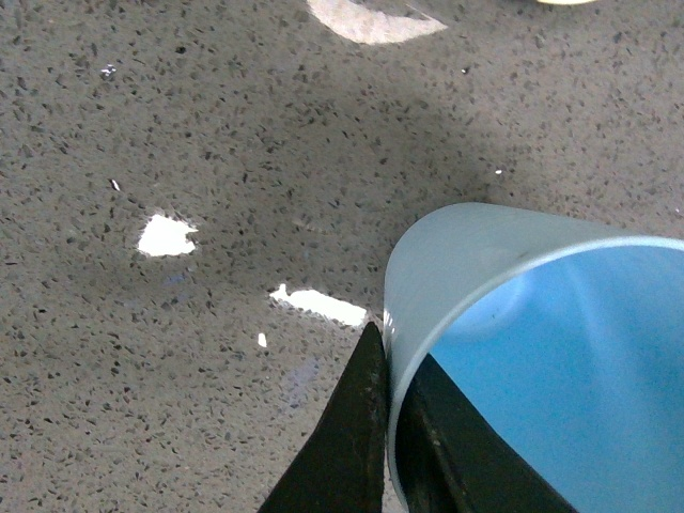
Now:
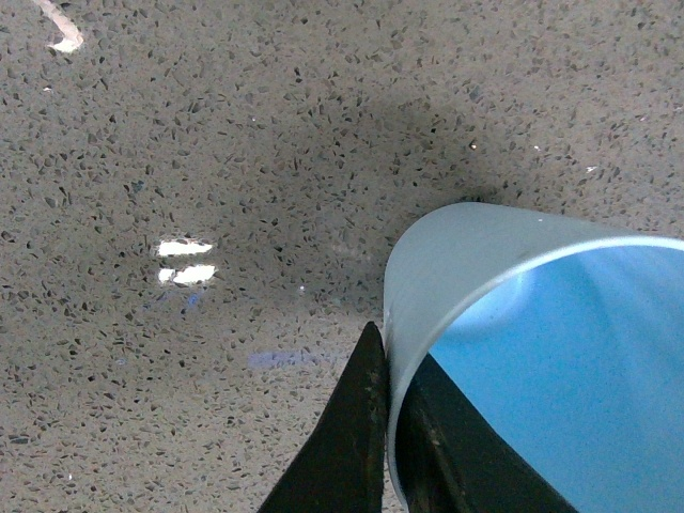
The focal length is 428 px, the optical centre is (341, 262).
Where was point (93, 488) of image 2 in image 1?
hidden
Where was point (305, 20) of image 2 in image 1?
out of view
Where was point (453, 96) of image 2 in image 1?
out of view
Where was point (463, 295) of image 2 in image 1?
moved
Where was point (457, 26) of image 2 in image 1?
out of view
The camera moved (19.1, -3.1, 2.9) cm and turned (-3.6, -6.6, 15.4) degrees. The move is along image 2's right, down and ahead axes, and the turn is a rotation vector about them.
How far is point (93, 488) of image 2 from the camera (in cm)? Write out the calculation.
Match in image 1: hidden, so can't triangulate
Estimated depth: about 15.9 cm
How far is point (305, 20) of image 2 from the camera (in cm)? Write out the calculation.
Match in image 1: out of view, so can't triangulate
Estimated depth: about 13.4 cm
